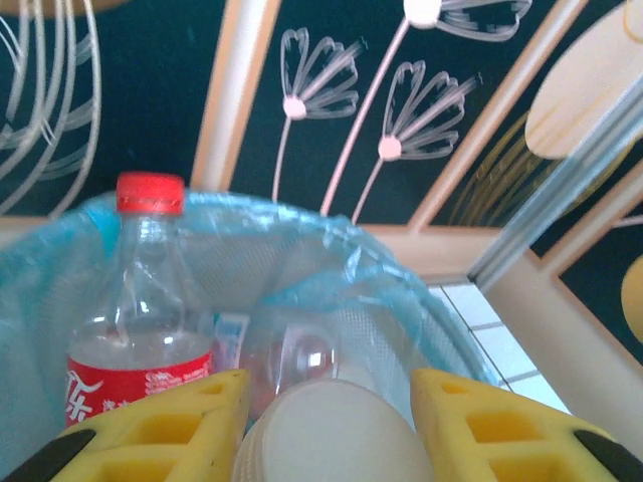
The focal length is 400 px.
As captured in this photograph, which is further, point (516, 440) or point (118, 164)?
point (118, 164)

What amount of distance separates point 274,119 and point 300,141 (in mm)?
43

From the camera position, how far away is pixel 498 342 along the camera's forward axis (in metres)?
0.699

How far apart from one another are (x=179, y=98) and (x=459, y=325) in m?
0.308

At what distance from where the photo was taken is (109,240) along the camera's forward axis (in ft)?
0.699

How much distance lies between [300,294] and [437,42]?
1.037 feet

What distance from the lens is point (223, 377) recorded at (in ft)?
0.277

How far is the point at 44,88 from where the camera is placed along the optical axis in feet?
1.050

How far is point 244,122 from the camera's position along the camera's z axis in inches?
15.99

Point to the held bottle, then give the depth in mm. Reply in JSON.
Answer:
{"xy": [327, 437], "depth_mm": 70}

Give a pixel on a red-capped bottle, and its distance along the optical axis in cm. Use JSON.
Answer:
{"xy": [141, 331], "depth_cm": 18.0}

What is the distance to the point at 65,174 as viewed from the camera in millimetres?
378

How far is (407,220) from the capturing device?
2.086ft

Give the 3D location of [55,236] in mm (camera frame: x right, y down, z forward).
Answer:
(-127, -3, 189)

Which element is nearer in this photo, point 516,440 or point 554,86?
point 516,440

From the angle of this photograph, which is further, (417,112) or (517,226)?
(517,226)

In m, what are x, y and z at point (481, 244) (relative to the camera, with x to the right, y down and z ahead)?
(0.322, 0.002, 0.788)

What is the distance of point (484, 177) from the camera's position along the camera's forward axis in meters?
0.627

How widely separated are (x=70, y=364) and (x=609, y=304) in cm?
76.1
